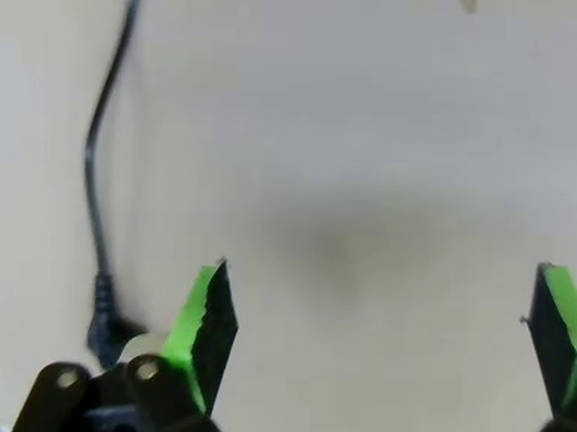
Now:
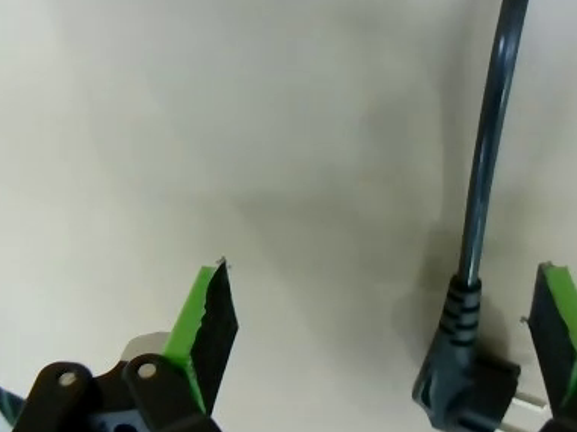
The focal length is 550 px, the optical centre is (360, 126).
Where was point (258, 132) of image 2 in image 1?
[24, 200]
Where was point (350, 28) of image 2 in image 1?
[55, 150]
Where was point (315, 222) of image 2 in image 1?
[48, 245]
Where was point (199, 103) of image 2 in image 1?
[3, 187]
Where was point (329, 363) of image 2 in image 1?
[63, 334]
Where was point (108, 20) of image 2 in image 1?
out of view
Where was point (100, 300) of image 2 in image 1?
out of view
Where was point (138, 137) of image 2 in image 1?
out of view
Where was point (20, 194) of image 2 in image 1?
out of view
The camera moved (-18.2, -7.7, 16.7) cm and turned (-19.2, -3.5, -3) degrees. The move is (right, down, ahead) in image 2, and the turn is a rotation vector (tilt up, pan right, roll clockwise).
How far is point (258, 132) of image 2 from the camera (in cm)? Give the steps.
Match in image 1: (24, 200)
Lens distortion: too large to triangulate
Depth: about 17.9 cm
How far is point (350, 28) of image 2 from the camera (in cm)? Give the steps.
Match in image 1: (55, 150)
Lens distortion: too large to triangulate
Depth: about 16.4 cm
